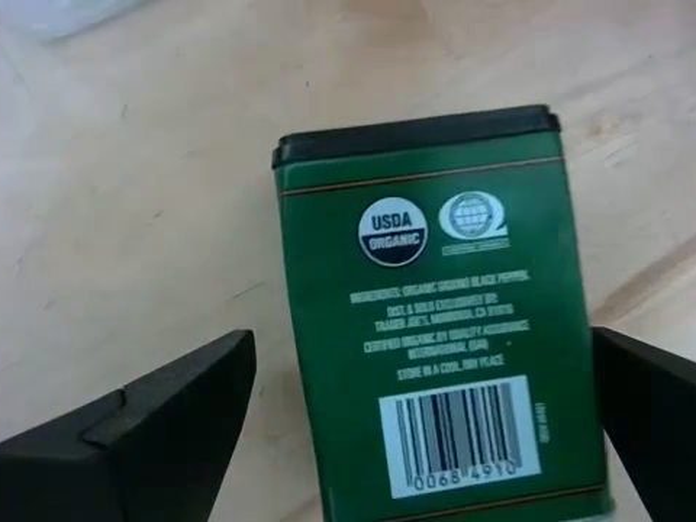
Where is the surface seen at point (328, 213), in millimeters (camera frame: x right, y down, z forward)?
(-3, -8, 84)

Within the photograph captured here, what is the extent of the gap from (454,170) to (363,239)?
0.021m

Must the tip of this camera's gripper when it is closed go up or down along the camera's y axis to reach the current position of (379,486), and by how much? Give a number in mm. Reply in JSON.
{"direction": "down", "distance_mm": 19}

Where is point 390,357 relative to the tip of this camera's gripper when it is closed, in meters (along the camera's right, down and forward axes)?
(-0.009, -0.003, -0.026)

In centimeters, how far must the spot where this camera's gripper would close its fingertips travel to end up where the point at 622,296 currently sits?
5.4

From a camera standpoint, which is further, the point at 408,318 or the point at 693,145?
the point at 693,145

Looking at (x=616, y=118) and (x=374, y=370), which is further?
(x=616, y=118)

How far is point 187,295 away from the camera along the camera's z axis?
0.116m

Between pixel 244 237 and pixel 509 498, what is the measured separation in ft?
0.264

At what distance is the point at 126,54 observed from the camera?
0.118 metres

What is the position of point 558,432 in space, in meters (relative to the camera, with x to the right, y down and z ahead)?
(0.038, 0.031, 0.082)

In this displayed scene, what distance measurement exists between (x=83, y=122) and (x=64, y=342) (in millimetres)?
54

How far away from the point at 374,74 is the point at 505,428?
0.086m

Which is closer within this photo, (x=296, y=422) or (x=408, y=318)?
(x=408, y=318)

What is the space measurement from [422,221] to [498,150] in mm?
19

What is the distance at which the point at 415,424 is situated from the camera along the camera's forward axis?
0.082m

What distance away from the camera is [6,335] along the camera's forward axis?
117mm

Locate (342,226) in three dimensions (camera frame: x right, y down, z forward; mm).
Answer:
(-1, -6, 84)

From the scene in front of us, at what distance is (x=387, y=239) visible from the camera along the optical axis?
0.083m

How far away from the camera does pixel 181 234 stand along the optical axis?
4.60 inches

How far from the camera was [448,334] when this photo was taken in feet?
0.270

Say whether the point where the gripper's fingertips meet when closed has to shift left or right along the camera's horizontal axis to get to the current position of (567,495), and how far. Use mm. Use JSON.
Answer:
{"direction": "right", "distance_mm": 23}

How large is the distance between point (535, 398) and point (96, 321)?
10.1cm

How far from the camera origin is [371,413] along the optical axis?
8.2 centimetres

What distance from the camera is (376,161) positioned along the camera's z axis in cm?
8.4
